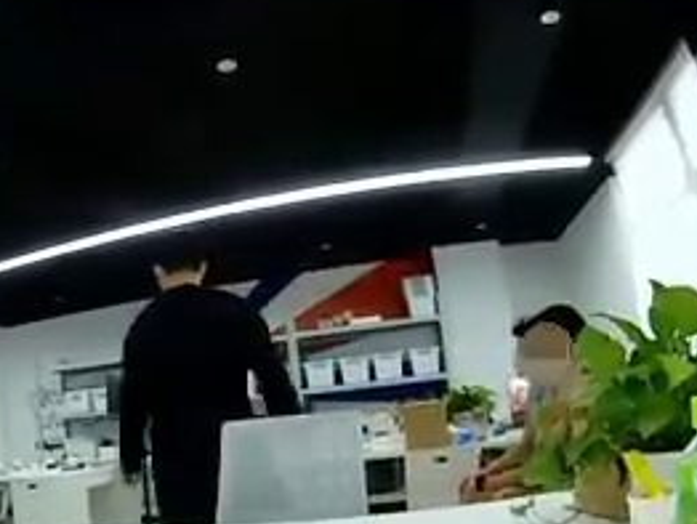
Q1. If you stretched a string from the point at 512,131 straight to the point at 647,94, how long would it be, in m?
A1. From the point at 512,131 to the point at 647,94 it is 1.05 metres.

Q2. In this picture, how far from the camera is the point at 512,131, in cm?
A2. The point at 512,131 appears at a camera distance of 384 centimetres.

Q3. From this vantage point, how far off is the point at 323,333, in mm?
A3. From the lens, the point at 323,333 is about 5418 millimetres away.

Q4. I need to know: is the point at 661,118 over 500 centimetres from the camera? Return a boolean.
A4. False

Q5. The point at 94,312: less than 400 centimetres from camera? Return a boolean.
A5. False

